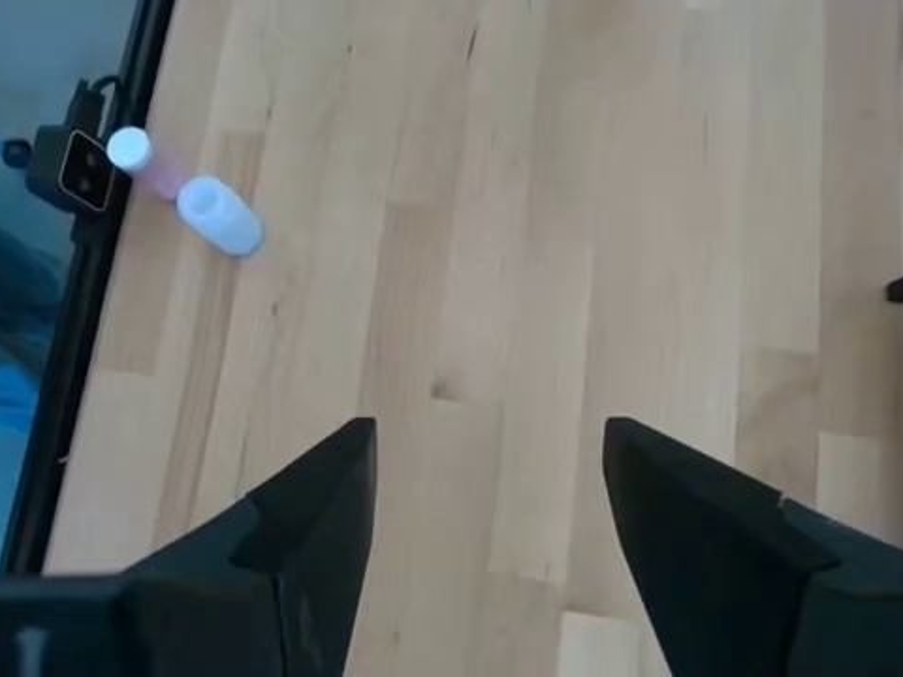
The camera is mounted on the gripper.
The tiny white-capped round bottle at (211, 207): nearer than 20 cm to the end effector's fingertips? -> nope
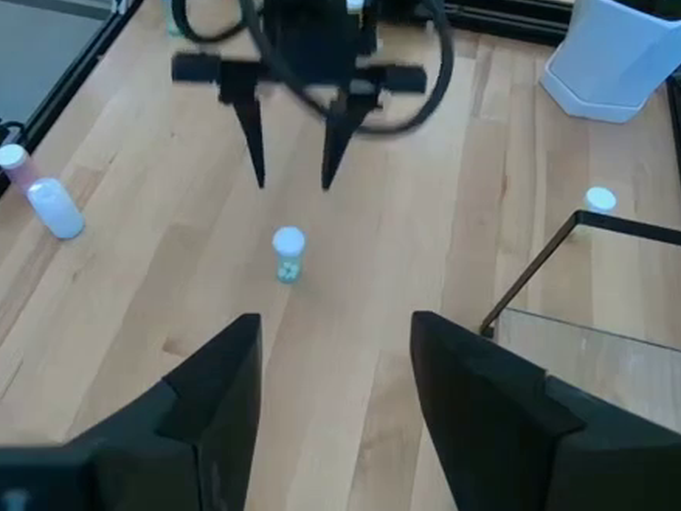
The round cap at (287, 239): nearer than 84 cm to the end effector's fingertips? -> yep
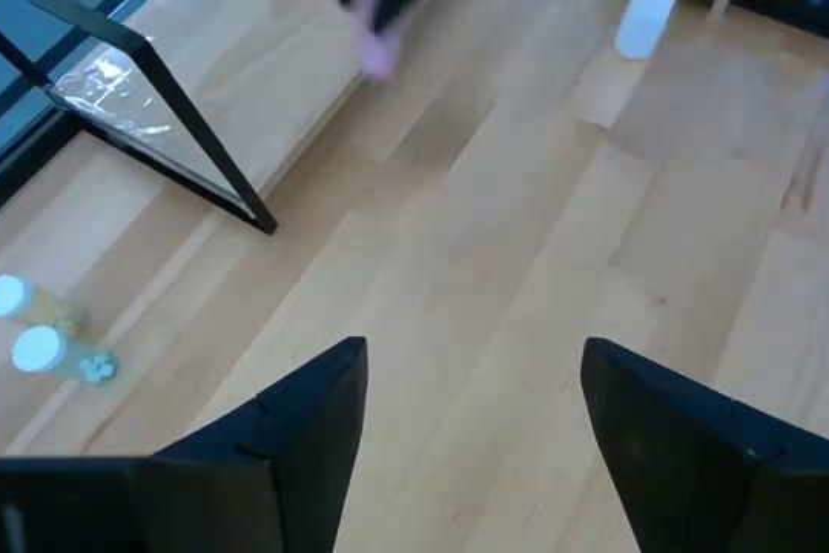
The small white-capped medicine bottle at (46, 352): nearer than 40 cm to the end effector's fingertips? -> yep
